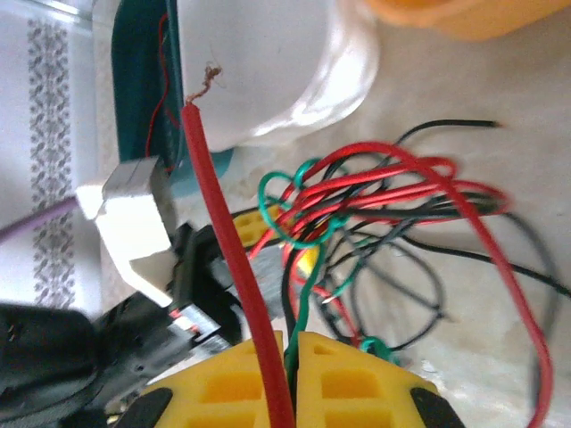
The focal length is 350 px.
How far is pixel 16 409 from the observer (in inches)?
6.61

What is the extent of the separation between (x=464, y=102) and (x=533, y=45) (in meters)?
0.039

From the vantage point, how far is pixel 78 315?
0.679 ft

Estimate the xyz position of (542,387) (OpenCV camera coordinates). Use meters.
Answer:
(0.126, 0.083, 0.171)

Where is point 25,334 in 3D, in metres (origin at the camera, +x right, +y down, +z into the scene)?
(-0.127, 0.057, 0.169)

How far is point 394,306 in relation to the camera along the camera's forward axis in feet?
0.755

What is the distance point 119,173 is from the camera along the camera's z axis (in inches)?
7.24

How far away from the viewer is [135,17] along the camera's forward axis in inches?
16.53

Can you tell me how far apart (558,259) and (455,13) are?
0.122 meters

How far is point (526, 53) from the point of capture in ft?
0.570

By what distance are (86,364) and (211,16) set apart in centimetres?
29.6

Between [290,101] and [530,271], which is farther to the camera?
[290,101]

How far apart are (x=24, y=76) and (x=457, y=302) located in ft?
2.832

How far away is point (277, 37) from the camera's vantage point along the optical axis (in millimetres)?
303

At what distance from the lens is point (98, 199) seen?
0.608 ft

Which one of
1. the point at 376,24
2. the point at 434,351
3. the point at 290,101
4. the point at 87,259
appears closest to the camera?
the point at 434,351

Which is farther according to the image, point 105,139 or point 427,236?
point 105,139
